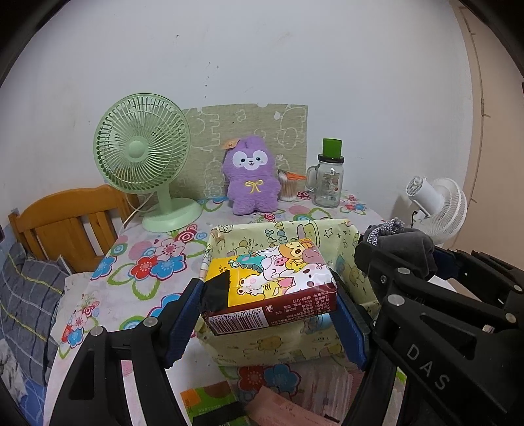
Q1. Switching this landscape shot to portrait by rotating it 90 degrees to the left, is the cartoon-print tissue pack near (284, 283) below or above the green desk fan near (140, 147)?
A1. above

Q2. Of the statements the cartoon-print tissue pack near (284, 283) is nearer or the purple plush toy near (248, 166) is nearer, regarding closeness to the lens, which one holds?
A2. the cartoon-print tissue pack is nearer

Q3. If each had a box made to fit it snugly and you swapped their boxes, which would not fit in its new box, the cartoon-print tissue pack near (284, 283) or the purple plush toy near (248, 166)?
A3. the purple plush toy

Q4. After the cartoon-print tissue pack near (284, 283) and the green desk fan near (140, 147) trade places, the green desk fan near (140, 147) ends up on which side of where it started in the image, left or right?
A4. right

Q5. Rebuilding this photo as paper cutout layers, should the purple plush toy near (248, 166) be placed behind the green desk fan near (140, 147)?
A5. yes

